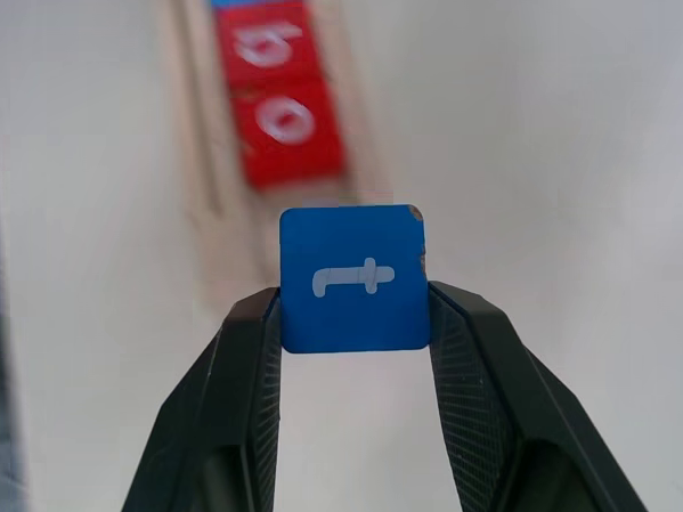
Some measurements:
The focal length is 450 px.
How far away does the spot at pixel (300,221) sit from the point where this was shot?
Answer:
Approximately 9.8 centimetres
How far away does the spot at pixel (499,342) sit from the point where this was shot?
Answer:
Approximately 6.9 centimetres
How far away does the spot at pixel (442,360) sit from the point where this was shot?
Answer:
Approximately 8.6 centimetres
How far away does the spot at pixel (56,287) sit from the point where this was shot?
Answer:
Approximately 14.8 centimetres
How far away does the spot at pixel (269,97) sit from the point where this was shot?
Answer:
Approximately 14.4 centimetres
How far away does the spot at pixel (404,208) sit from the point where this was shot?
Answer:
Approximately 9.9 centimetres
